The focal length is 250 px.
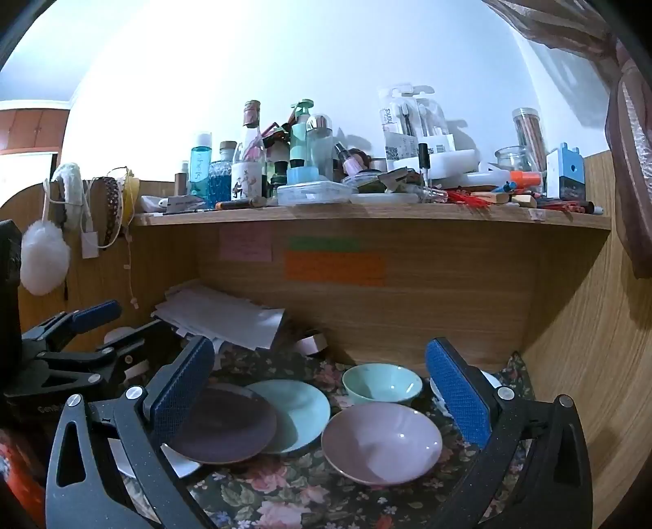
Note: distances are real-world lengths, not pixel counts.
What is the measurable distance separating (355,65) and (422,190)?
1.302 feet

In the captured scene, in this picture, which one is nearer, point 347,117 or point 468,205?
point 468,205

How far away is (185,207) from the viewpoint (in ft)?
1.236

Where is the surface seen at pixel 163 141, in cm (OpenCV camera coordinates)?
(-49.6, -40.9, 61.3)

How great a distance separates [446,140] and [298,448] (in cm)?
52.3

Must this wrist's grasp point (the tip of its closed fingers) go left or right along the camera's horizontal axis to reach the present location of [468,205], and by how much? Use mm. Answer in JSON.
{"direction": "right", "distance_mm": 140}

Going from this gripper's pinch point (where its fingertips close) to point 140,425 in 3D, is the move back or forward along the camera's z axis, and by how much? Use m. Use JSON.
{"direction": "back", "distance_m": 0.083}

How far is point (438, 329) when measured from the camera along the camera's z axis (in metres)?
0.449

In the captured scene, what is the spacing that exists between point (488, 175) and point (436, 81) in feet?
0.980

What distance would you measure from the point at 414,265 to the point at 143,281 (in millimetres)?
556

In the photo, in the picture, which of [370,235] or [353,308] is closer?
[370,235]

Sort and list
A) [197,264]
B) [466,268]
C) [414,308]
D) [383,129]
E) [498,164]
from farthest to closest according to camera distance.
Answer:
[197,264]
[414,308]
[466,268]
[383,129]
[498,164]

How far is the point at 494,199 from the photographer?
196 millimetres

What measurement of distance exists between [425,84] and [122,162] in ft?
3.487

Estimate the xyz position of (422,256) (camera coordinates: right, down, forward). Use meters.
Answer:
(0.189, -0.024, 0.436)

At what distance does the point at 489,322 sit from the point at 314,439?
0.386 m

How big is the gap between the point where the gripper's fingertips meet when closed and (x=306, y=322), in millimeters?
421

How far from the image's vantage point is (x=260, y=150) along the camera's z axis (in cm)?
32.2

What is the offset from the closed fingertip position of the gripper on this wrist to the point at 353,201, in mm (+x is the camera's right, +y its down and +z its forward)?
(34, -105, 116)

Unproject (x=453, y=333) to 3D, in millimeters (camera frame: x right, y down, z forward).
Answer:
(267, 128, 439)

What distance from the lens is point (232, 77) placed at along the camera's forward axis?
498 millimetres

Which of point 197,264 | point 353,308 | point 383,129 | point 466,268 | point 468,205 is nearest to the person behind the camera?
point 468,205

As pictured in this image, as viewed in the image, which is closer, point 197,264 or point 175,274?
point 175,274

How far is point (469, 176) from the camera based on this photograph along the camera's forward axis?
0.816 feet

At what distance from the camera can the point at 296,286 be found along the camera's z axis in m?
0.534

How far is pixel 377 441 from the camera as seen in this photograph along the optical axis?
0.306 meters

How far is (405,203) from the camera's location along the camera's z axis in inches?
9.02
